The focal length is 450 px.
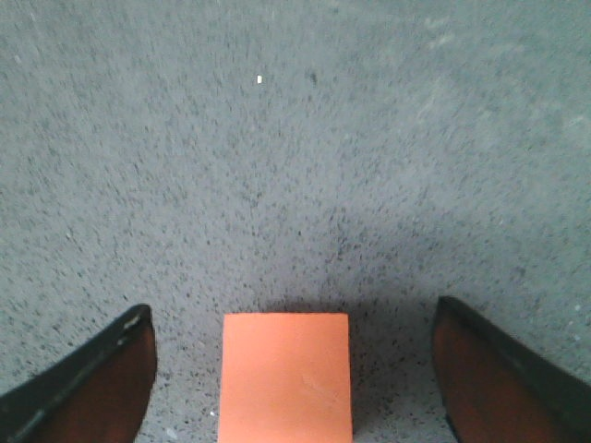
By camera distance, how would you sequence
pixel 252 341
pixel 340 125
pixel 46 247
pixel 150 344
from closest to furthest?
pixel 150 344 → pixel 252 341 → pixel 46 247 → pixel 340 125

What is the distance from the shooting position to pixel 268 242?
0.296 meters

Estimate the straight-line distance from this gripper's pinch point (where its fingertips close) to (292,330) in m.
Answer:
0.099

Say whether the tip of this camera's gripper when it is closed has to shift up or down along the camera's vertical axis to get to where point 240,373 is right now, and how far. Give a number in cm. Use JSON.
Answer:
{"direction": "down", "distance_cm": 4.1}

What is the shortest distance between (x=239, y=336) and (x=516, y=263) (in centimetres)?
18.7

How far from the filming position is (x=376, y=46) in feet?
1.190

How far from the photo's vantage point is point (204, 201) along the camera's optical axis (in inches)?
12.07

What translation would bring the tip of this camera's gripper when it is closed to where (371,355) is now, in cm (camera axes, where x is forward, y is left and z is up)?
(15.1, -4.4, -5.3)

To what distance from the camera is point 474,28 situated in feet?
1.219

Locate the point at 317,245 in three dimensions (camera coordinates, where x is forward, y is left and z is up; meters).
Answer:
(0.295, -0.016, -0.023)

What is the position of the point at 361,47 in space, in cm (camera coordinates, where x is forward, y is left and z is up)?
(36.3, -5.5, 13.0)

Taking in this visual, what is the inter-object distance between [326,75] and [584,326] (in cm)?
24.1

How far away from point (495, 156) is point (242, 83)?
7.56 inches

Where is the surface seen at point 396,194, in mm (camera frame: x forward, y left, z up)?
(310, -71, 11)

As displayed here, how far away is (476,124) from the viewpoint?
1.095 feet

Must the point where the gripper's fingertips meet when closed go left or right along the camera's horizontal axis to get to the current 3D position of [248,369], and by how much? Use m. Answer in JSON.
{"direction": "left", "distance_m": 0.023}

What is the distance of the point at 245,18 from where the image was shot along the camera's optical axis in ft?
1.227

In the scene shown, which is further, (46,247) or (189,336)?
(46,247)

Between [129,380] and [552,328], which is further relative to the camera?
[552,328]

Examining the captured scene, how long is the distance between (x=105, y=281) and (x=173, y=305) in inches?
1.79

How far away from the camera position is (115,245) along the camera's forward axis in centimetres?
29.3

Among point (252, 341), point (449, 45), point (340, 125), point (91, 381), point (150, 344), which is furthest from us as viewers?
point (449, 45)

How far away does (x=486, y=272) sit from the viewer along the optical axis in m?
0.289

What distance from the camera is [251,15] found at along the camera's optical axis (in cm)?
37.6

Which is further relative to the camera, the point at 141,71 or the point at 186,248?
the point at 141,71

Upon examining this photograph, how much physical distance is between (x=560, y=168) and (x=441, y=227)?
0.322ft

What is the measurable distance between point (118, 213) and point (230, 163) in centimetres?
8.1
